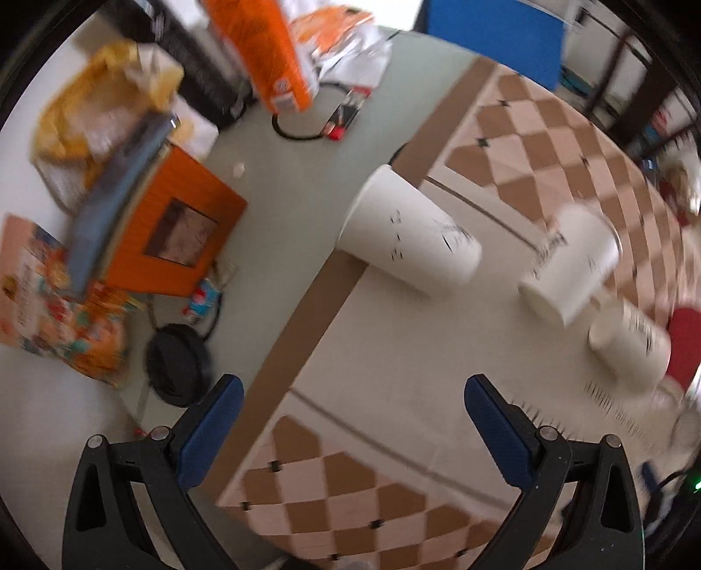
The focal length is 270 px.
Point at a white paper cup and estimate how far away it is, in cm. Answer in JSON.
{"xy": [395, 228], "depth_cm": 16.5}
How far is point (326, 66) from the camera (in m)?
0.25
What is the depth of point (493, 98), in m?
0.23
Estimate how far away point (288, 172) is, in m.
0.25
